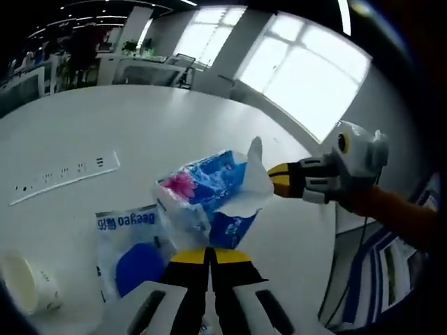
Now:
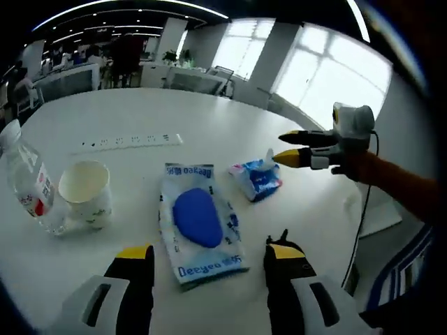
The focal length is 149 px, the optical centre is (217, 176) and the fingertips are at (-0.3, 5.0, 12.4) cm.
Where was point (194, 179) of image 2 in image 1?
[133, 232]
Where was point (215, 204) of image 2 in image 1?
[164, 259]
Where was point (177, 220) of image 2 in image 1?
[123, 294]
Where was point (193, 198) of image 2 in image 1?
[137, 259]
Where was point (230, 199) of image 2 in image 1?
[183, 248]
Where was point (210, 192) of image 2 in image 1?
[156, 244]
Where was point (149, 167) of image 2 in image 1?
[84, 213]
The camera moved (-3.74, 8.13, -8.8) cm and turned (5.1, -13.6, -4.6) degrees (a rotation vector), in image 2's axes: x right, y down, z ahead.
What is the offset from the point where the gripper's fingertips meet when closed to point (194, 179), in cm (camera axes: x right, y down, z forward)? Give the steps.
Match in image 1: (133, 232)
Lens distortion: too large to triangulate
Estimated depth ~ 28.0 cm
Right of the camera = (x - centre x) * depth / focal length = (194 - 217) * 28.0 / 149 = -4.3 cm
Down from the camera = (y - centre y) * depth / focal length = (179 - 176) * 28.0 / 149 = 0.6 cm
From the fingertips = (right, down, depth) - fingertips = (-4.3, 0.6, 28.0) - (-0.3, 5.0, 12.4) = (-4.0, -4.4, 15.6) cm
Between the fingers? no
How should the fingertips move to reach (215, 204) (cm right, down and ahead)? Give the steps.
Match in image 1: (164, 259)
Lens distortion: too large to triangulate
Estimated depth ~ 26.0 cm
Right of the camera = (x - centre x) * depth / focal length = (215 - 217) * 26.0 / 149 = -0.3 cm
Down from the camera = (y - centre y) * depth / focal length = (204 - 176) * 26.0 / 149 = 4.9 cm
From the fingertips = (right, down, depth) - fingertips = (-0.3, 4.9, 26.0) - (-0.3, 5.0, 12.4) = (0.0, -0.1, 13.6) cm
Between the fingers? no
